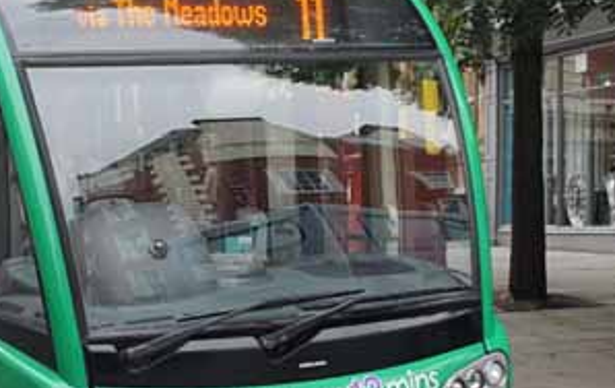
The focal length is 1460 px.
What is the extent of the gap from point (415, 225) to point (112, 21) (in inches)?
62.6

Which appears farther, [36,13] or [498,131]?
[498,131]

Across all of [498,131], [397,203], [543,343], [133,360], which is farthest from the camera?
[498,131]

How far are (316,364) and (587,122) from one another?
21.3 meters

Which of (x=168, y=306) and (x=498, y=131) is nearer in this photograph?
(x=168, y=306)

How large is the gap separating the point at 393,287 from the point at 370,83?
93cm

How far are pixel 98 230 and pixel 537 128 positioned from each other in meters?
11.1

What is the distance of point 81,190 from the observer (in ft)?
18.7

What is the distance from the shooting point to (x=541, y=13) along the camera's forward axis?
497 inches

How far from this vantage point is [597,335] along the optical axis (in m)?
13.6

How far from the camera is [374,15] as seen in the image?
21.7 ft

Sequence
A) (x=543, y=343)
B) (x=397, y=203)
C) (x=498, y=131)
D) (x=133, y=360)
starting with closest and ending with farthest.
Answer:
(x=133, y=360) → (x=397, y=203) → (x=543, y=343) → (x=498, y=131)

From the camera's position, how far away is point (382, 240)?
6355mm

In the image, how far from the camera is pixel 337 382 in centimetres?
576

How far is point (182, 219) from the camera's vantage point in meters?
5.86

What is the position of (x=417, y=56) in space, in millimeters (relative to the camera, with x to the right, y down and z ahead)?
(491, -615, 6626)

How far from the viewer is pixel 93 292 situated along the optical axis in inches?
218

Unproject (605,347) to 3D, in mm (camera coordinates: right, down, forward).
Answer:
(2501, 1295, 12760)

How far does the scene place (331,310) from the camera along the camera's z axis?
5818 mm

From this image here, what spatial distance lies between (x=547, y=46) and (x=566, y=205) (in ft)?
9.54

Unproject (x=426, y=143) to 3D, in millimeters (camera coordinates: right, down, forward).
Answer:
(522, -225, 6577)

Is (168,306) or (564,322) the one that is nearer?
(168,306)

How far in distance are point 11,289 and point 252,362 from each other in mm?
1013
